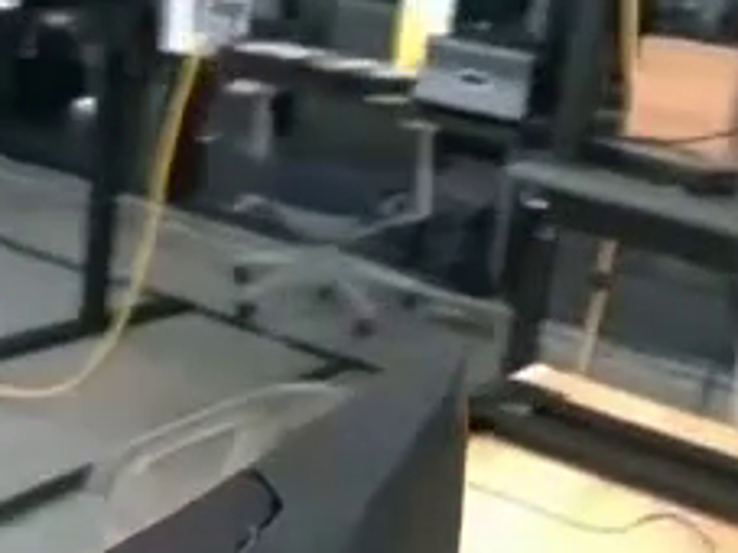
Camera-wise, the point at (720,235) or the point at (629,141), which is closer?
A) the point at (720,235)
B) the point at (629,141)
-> A) the point at (720,235)
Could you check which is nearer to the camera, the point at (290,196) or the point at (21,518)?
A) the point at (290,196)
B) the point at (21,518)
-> B) the point at (21,518)
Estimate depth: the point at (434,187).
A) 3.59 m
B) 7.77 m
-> A) 3.59 m
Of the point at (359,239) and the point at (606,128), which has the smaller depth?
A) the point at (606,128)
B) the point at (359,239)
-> A) the point at (606,128)
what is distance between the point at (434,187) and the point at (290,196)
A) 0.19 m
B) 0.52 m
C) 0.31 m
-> B) 0.52 m
